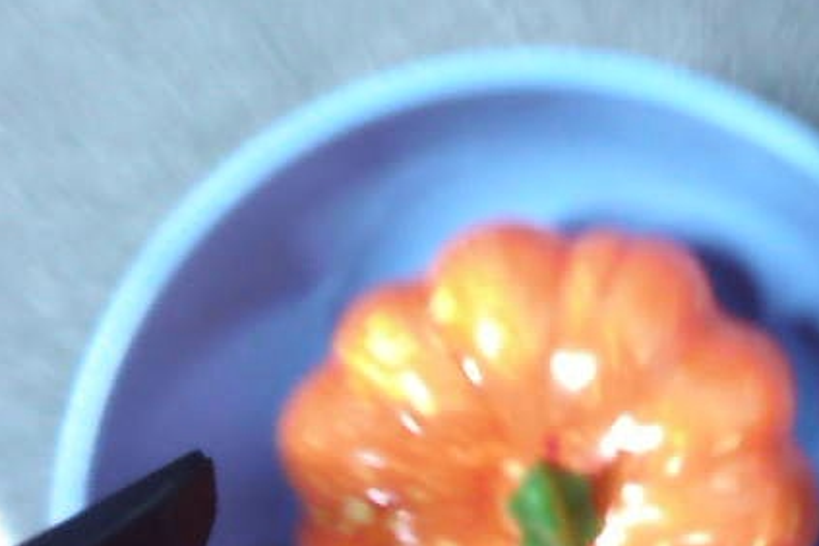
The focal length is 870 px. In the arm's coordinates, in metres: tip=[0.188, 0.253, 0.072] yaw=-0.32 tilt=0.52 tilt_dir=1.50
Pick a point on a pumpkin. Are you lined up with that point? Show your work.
Pumpkin: at (556, 475)
Spot straight below the gripper: (541, 478)
Gap right in the image ≈ 0.003 m
Gap up in the image ≈ 0.002 m
Image right, in the arm's axes = (cos(yaw), sin(yaw)) = (cos(-0.32), sin(-0.32)) = (0.949, -0.315)
Image up, in the arm's axes = (-sin(yaw), cos(yaw)) = (0.315, 0.949)
Move = gap right × image right + gap up × image up = 0.003 × (0.949, -0.315) + 0.002 × (0.315, 0.949) = (0.003, 0.001) m
New position = tip + move = (0.188, 0.253) + (0.003, 0.001) = (0.191, 0.254) m
Distance to move = √(0.003² + 0.001²) = 0.003 m
Lined up (within 0.02 m)? 0.003 < 0.02, so yes
